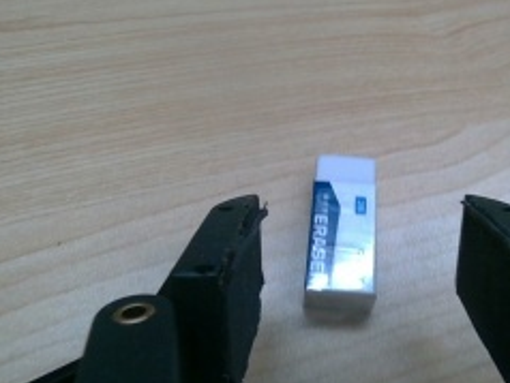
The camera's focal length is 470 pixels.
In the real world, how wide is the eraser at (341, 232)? Maybe 1.6 cm.
